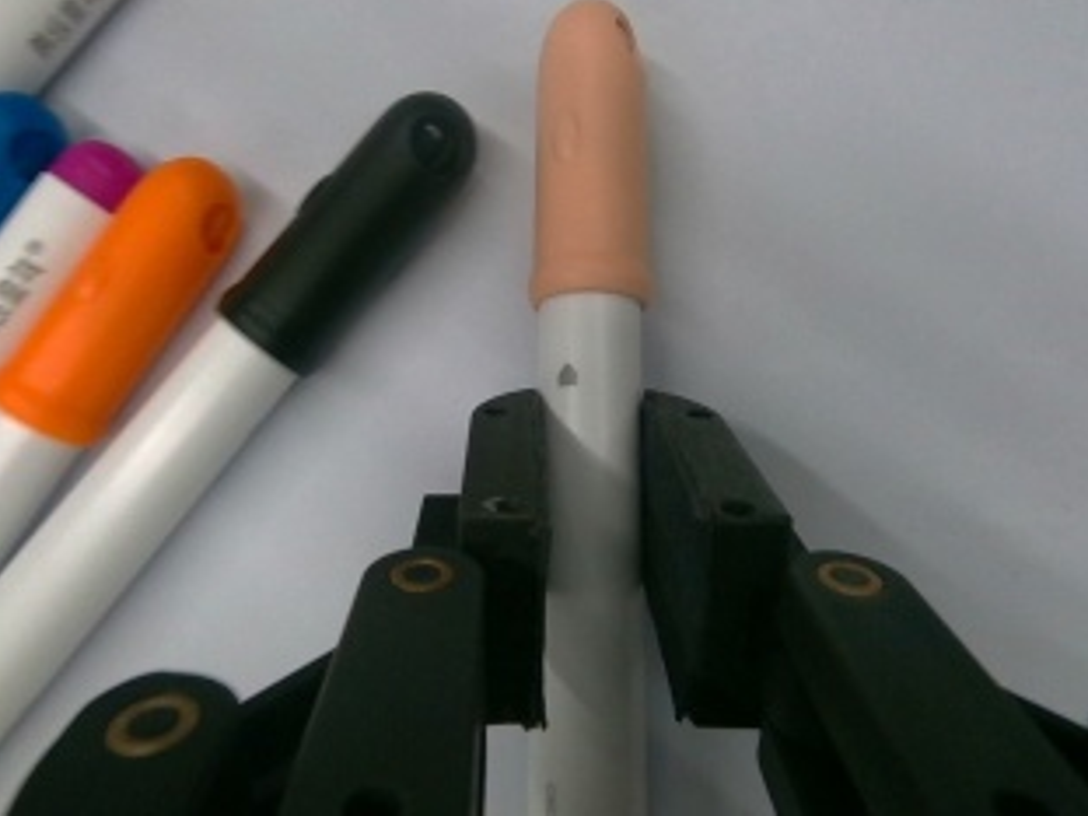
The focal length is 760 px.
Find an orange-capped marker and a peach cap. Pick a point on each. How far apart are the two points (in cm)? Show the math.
Orange-capped marker: pixel (117, 299), depth ≈ 11.3 cm
Peach cap: pixel (589, 152), depth ≈ 9.2 cm
Difference across the image ≈ 7.0 cm
Depth difference = 11.3 − 9.2 = 2.1 cm
Total distance = √(difference across the image² + depth difference²) = √(7.0² + 2.1²) = 7.3 cm
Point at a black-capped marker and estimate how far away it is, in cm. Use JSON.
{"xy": [351, 232], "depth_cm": 11.1}
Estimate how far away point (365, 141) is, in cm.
11.4
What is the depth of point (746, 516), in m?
0.071
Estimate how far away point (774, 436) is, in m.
0.115
